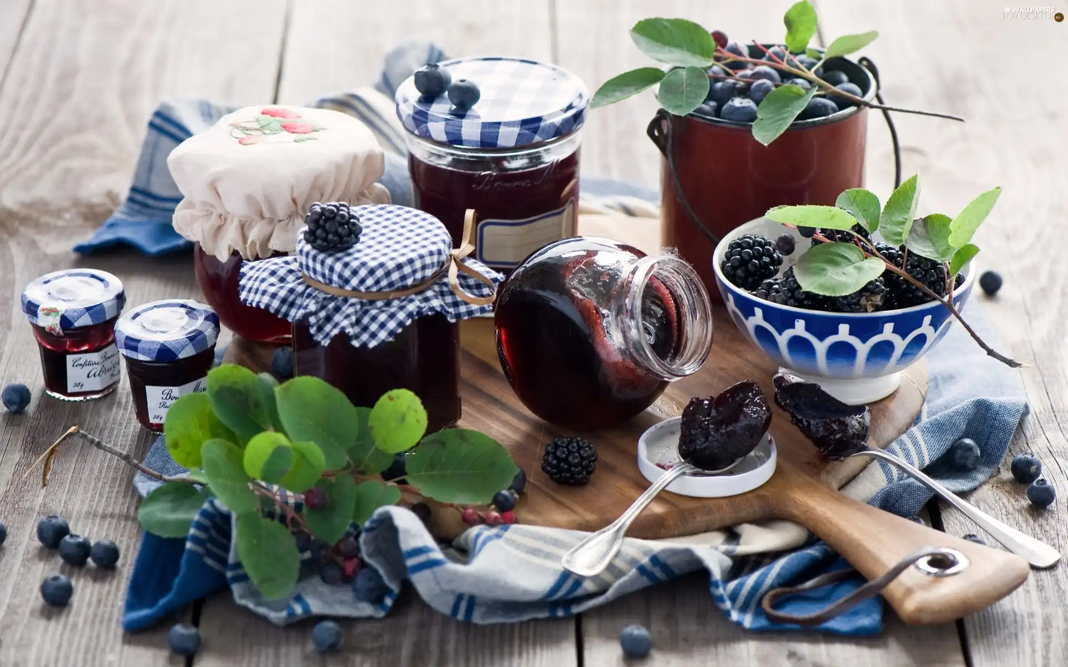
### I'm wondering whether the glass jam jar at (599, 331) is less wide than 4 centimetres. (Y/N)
N

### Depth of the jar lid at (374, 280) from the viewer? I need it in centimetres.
81.5

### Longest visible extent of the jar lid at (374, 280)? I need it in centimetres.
10.6

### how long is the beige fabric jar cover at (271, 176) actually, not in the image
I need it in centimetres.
9.4

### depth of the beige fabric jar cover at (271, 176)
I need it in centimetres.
89.8

